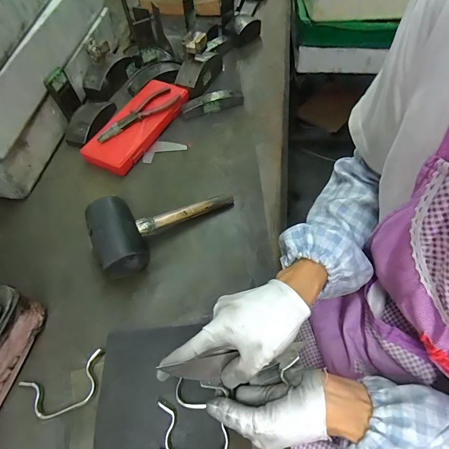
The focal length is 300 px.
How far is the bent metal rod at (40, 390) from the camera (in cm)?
37.1
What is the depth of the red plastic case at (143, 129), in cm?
61.1
